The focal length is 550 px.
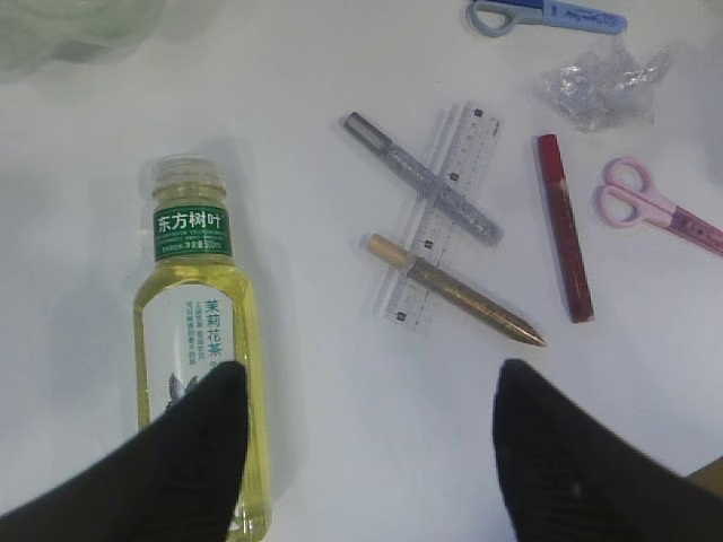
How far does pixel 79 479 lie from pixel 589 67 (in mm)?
433

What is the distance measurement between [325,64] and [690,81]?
279 mm

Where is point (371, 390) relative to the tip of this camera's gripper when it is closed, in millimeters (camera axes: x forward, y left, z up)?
(224, -3, -54)

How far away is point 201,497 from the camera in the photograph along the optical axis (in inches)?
3.55

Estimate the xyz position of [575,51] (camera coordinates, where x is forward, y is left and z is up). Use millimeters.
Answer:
(419, -159, 150)

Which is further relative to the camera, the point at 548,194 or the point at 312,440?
the point at 548,194

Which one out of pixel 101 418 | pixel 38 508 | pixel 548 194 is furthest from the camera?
pixel 548 194

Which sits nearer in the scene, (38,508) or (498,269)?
(38,508)

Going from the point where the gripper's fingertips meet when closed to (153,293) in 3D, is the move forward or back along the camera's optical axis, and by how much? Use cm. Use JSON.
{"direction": "forward", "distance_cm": 16.2}

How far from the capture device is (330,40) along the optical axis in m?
0.39

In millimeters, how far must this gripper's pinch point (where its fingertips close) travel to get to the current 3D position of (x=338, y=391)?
228

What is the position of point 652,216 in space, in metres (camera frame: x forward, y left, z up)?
(0.397, -0.206, 0.026)

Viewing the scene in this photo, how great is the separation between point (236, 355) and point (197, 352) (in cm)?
1.9

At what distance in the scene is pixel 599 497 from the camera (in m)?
0.07

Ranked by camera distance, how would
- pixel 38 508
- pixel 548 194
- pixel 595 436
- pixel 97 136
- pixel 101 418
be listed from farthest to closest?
pixel 548 194
pixel 97 136
pixel 101 418
pixel 595 436
pixel 38 508

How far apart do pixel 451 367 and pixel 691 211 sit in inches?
8.43

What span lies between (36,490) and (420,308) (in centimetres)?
24.0

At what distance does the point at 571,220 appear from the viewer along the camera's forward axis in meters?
0.38

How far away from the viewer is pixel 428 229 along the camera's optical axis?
1.184ft

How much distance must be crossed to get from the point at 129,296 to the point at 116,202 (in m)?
0.06

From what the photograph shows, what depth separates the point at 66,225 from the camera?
337mm

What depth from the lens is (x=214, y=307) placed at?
28.1 cm

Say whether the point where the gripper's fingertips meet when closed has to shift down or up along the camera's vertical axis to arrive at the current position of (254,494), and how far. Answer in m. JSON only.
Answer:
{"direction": "down", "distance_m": 0.086}

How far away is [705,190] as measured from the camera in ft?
1.35

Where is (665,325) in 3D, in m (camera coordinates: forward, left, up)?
(0.384, -0.208, -0.050)

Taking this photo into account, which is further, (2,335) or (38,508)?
(2,335)

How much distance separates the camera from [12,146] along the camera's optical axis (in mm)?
342
